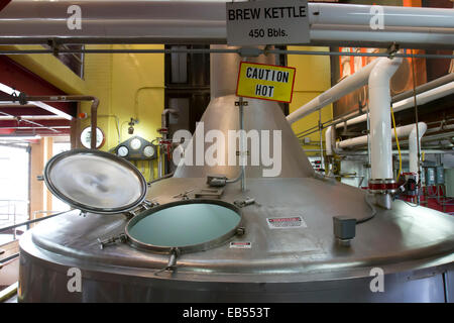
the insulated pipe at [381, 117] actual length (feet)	3
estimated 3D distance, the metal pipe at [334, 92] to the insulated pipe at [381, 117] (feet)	4
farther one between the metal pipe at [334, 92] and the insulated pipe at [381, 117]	metal pipe
